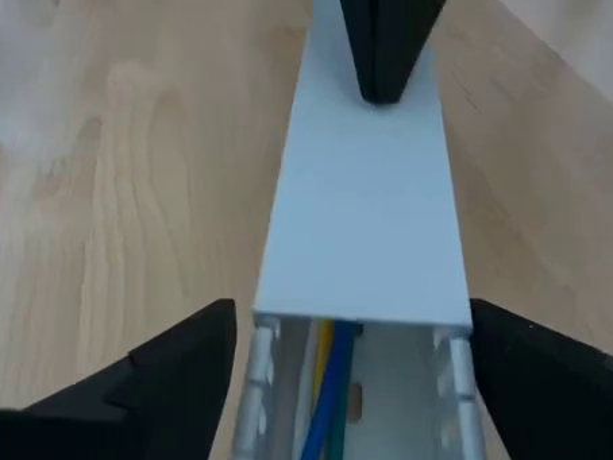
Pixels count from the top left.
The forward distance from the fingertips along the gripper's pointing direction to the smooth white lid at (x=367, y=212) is 1 cm.
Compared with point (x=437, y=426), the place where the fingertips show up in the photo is higher.
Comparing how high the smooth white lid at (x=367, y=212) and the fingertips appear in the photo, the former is higher.
